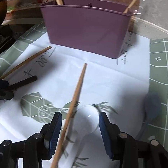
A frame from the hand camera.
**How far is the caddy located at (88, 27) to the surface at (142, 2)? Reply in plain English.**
Straight-line distance, the caddy located at (88, 27) to the surface at (142, 2): 7.8 inches.

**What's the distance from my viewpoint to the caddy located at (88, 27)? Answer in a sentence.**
The caddy located at (88, 27) is at a depth of 7.3 inches.

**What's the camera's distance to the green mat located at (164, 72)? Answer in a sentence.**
Looking through the camera, the green mat located at (164, 72) is about 7.7 inches away.

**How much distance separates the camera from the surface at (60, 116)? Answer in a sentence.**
The surface at (60, 116) lies at roughly 4.1 inches from the camera.

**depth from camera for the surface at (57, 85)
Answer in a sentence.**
The range from the camera to the surface at (57, 85) is 7.4 inches.

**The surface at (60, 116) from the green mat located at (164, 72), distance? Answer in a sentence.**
The distance separating the surface at (60, 116) and the green mat located at (164, 72) is roughly 9.1 inches.

